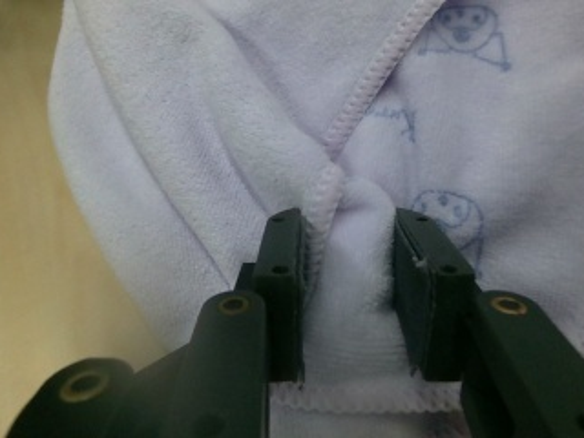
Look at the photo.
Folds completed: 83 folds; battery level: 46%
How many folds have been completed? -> 83 folds have been completed.
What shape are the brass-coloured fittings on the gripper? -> They are round, like small rings.
Depth to the cloth located at (349,265), please. In mm, please. -> approximately 94 mm
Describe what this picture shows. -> A dark gripper is closing on a fold of pale lavender cloth with blue line drawings printed on it, lying on a light tan surface.
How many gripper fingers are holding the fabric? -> Two fingers
Need depth of the point at (205,181) from the camera. In mm, please. -> approximately 114 mm
